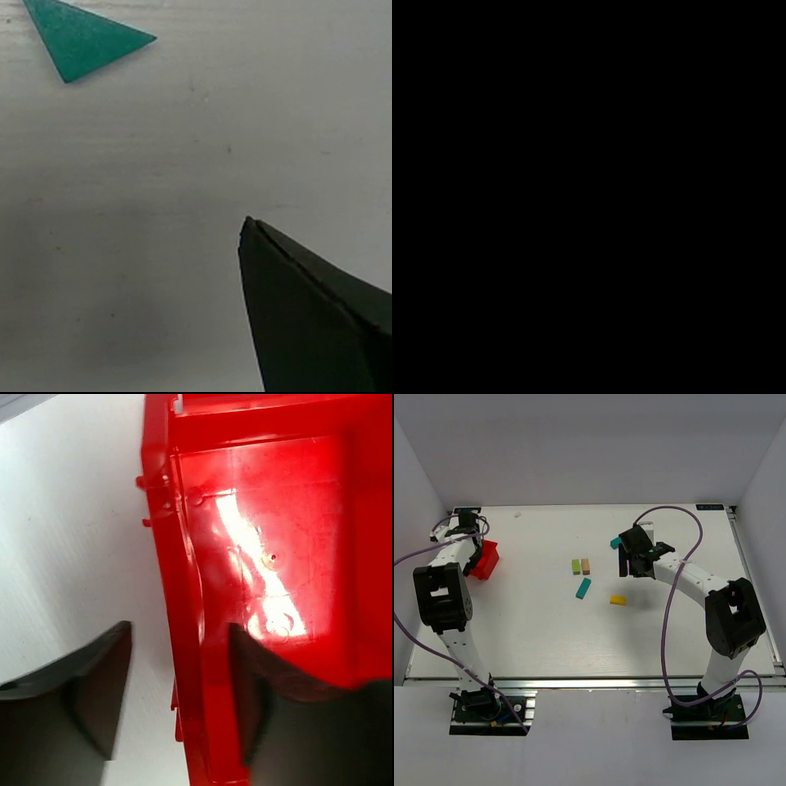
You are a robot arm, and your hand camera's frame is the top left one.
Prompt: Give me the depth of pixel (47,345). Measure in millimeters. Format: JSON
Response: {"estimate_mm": 239}

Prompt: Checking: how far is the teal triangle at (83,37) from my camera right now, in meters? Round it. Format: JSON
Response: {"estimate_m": 0.19}

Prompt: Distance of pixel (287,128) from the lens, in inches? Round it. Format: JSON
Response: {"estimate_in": 10}

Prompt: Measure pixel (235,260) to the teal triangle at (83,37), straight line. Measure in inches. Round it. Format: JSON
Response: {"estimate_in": 4}

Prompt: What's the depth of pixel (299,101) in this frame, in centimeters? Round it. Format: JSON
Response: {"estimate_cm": 24}

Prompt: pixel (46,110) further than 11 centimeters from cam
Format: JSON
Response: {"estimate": true}

